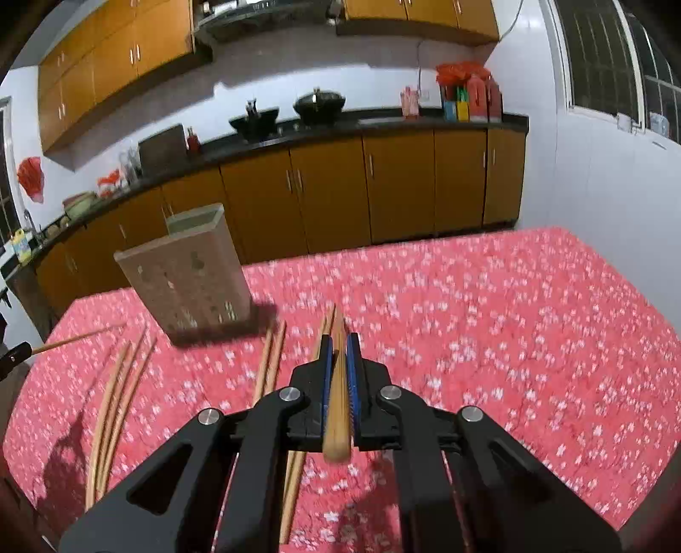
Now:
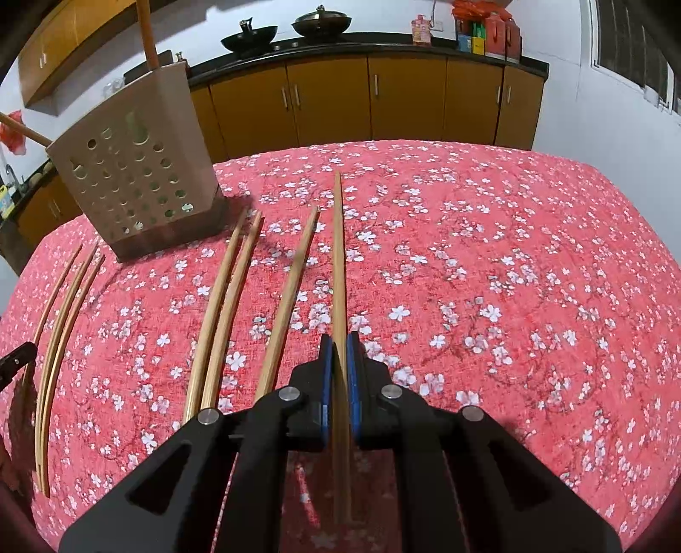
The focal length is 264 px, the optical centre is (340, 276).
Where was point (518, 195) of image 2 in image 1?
[475, 287]
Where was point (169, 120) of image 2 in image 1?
[221, 259]
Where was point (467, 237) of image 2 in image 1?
[425, 332]
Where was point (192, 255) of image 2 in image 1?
[237, 347]
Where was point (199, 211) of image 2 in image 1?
[240, 317]
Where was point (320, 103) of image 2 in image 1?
[321, 186]
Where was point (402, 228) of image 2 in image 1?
[380, 330]
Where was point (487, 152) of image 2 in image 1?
[456, 247]
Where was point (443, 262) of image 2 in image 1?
[406, 352]
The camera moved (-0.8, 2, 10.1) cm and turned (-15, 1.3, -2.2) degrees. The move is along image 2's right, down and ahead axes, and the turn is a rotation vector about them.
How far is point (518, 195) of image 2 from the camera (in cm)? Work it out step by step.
Match in image 1: (475, 287)
Lens distortion: too large to triangulate
Estimated depth ≈ 21.6 cm
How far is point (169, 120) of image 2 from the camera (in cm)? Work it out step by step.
Match in image 1: (221, 259)
Lens distortion: too large to triangulate
Estimated depth ≈ 12.1 cm
